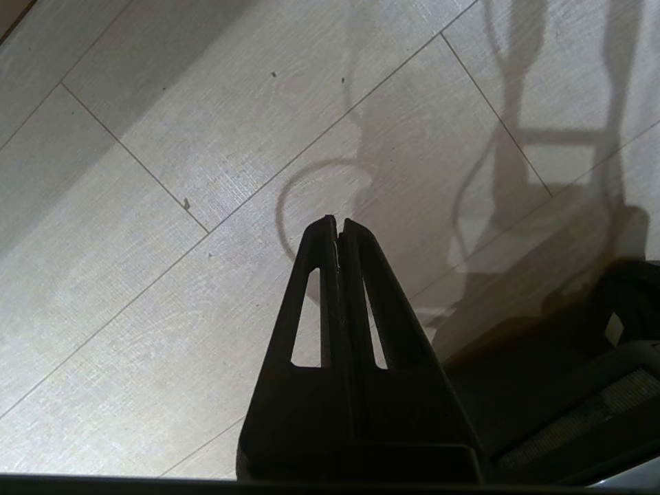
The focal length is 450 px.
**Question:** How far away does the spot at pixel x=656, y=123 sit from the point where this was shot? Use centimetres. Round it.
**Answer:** roughly 44 centimetres

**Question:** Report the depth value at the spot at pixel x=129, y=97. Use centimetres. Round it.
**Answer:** roughly 40 centimetres

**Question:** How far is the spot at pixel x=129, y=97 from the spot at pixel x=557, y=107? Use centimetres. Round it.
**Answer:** roughly 40 centimetres

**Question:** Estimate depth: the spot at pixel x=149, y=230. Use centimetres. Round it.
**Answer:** roughly 45 centimetres

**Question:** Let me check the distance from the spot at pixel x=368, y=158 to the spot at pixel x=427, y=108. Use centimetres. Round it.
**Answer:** roughly 7 centimetres

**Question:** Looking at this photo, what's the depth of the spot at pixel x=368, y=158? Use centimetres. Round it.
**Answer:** roughly 44 centimetres

